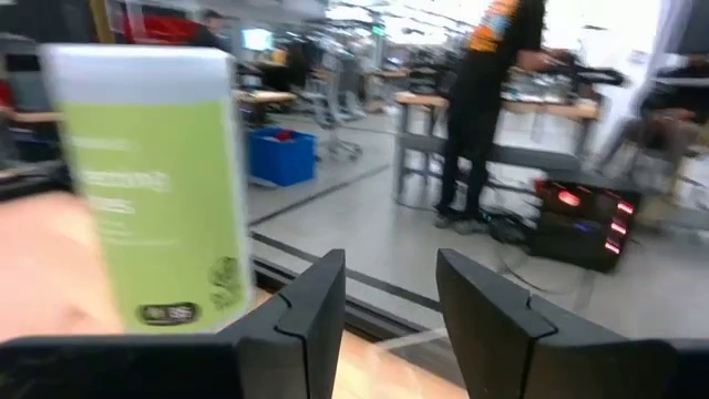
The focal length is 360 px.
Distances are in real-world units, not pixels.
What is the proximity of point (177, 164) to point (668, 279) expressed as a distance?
95.50 inches

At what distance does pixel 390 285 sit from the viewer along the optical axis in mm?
1770

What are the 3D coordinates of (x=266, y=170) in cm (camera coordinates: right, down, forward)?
(-77.6, -26.6, 308.5)

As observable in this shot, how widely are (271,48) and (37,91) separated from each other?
388.0 cm

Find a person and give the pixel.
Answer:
[487, 100]

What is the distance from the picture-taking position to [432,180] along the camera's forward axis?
328.9 cm

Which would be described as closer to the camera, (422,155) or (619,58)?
(422,155)

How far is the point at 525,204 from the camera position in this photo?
243.9 cm

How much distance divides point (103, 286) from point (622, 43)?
14.382ft

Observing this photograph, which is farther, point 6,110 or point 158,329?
point 6,110

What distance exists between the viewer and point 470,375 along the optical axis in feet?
0.270

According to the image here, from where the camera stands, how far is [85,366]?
3.5 centimetres

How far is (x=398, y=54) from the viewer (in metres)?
5.412

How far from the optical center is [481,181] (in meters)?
2.178

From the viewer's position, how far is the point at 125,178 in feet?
0.705

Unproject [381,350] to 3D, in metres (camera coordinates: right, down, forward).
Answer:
(0.019, 0.113, 0.270)

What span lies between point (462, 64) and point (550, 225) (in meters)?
1.023
